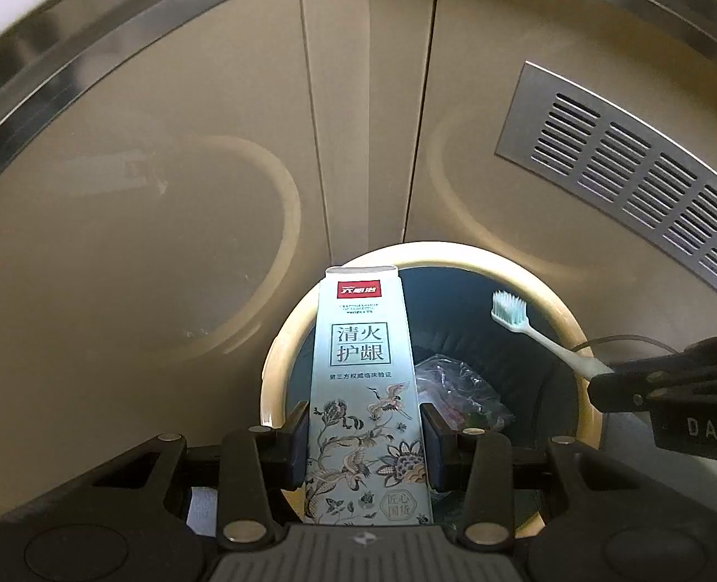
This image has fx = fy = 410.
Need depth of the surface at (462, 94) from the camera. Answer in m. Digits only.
0.287
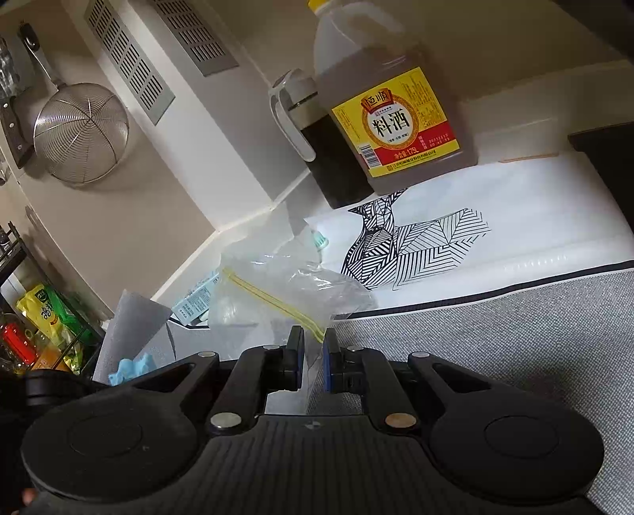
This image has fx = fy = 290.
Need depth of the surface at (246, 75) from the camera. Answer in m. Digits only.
0.399
